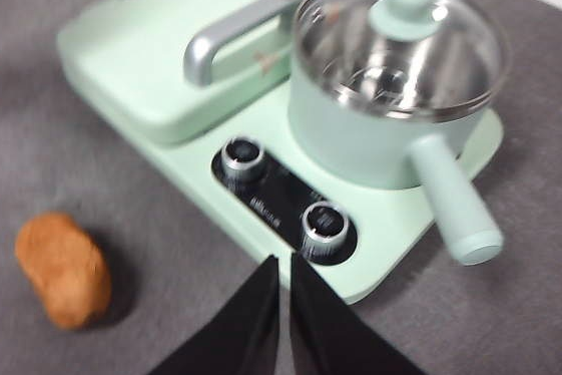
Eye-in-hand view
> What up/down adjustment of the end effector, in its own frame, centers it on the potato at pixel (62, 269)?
Down 11 centimeters.
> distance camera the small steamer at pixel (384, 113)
Around 30 centimeters.
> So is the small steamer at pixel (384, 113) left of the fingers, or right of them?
Right.
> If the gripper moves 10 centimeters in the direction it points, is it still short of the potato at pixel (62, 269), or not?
Yes.
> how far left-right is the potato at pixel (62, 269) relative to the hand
Left 15 centimeters.
